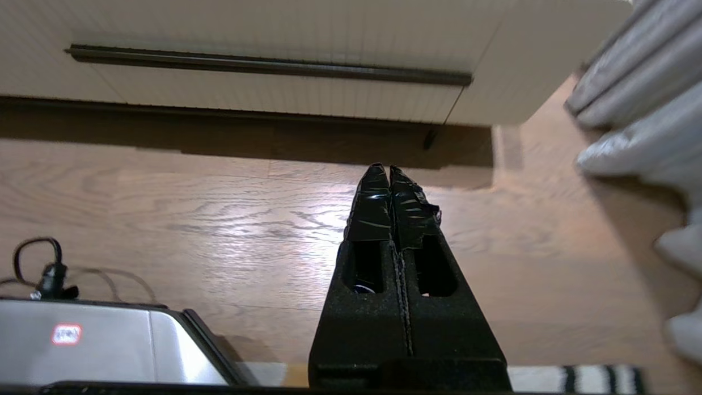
Is pixel (402, 29) further back in the scene than pixel (530, 185)?
A. No
B. Yes
A.
How far from the camera would you say pixel (523, 193) is?
A. 1270 mm
B. 490 mm
C. 2046 mm
D. 789 mm
D.
what depth is pixel (491, 238) at
A. 2208 mm
B. 441 mm
C. 1290 mm
D. 754 mm
D.
